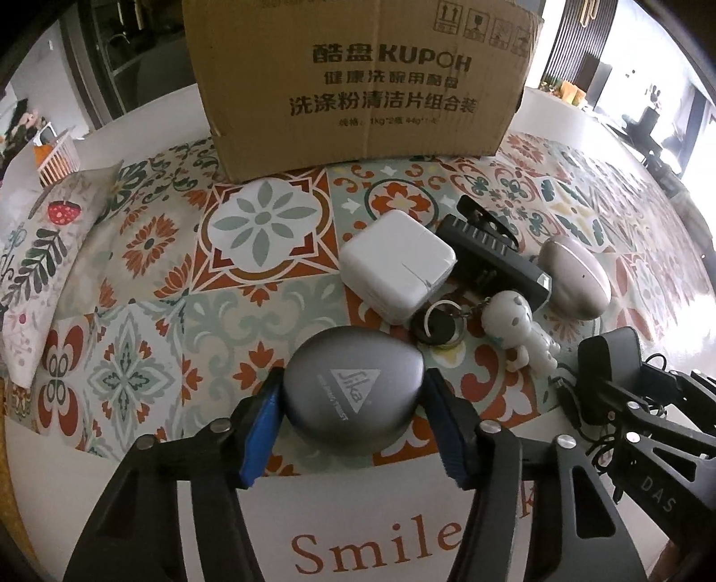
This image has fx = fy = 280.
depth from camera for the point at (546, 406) Roughly 11.9 cm.
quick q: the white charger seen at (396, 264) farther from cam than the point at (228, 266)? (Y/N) N
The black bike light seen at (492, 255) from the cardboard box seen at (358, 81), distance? approx 12.9 cm
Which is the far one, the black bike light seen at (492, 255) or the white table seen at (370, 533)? the black bike light
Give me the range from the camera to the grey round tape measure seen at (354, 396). 9.6 cm.
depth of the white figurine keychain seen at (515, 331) Roughly 11.4 cm from the viewpoint.
